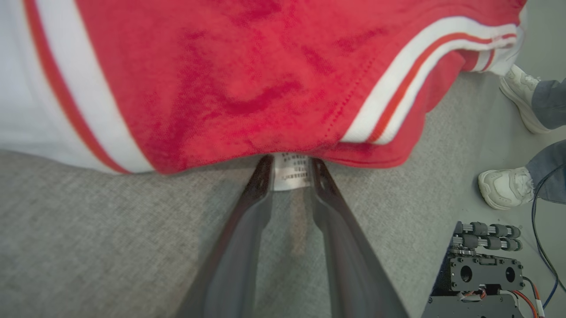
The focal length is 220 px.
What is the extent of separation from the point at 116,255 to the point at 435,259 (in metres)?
0.161

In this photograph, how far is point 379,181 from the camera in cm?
11.4

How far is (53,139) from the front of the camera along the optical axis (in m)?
0.063

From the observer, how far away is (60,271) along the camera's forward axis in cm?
6.6

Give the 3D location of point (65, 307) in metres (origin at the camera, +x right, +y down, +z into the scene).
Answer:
(-0.071, 0.051, 0.065)

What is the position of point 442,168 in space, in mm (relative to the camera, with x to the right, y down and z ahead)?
(104, 11, 137)

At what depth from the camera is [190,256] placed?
0.079m

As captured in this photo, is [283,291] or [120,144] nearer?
[120,144]

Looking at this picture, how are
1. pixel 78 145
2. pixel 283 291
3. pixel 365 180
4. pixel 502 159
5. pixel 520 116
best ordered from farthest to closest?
pixel 520 116, pixel 502 159, pixel 365 180, pixel 283 291, pixel 78 145

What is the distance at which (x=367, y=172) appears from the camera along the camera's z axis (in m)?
0.112

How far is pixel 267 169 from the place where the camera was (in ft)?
0.289

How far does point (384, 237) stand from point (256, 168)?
7.7cm

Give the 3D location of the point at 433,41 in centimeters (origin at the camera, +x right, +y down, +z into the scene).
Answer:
(6.4, -4.7, 8.8)

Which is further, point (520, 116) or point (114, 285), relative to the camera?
point (520, 116)

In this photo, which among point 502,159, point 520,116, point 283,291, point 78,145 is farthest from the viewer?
point 520,116

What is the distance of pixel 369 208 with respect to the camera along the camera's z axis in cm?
11.0

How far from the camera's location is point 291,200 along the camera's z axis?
0.096 metres

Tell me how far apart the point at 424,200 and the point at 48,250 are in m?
0.173

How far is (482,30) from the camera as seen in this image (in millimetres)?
109

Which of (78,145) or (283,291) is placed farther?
(283,291)

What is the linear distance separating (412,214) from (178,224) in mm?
121

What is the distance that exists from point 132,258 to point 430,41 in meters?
0.142
